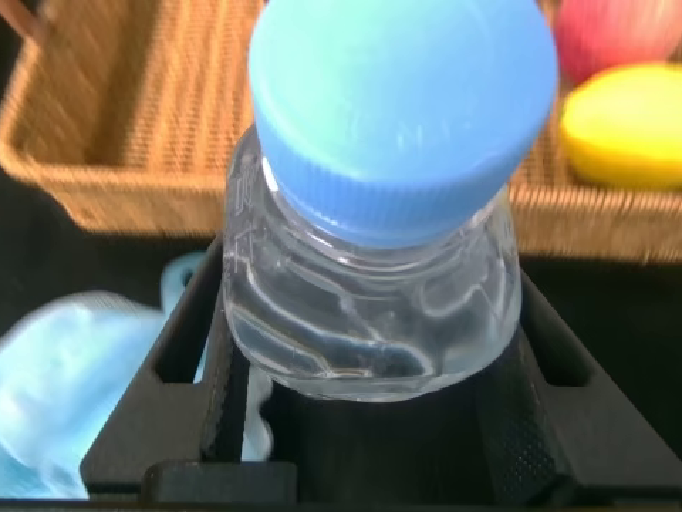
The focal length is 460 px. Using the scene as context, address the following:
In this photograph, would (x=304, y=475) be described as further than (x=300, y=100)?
Yes

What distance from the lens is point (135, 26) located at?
1.091 ft

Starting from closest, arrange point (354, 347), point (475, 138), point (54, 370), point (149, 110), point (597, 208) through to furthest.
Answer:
point (475, 138), point (354, 347), point (54, 370), point (597, 208), point (149, 110)

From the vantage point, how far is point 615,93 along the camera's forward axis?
24.4 cm

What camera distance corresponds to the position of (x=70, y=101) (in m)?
0.276

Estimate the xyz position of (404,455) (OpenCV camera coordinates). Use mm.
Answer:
(32, 103, 237)

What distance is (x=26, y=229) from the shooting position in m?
0.285

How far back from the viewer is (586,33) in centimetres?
26.3

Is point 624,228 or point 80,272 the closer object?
point 624,228

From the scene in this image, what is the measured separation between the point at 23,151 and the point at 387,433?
243 mm

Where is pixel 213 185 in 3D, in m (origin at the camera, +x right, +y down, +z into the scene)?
(-0.061, -0.033, 0.218)

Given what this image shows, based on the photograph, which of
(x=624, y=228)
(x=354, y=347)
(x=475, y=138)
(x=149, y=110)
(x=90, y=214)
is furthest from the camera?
(x=149, y=110)

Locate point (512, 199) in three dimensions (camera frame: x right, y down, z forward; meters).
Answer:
(0.078, -0.025, 0.214)

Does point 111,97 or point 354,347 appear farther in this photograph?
point 111,97

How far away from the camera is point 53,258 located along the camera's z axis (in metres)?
0.278

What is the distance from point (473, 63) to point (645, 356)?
0.833 feet

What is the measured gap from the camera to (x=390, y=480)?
0.765 feet

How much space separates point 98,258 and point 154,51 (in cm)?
15.7

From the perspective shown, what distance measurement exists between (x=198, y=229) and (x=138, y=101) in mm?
113

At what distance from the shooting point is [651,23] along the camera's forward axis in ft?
0.814

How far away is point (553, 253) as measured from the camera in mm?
273

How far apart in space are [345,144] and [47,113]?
268mm

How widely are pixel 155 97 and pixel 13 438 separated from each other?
239 mm
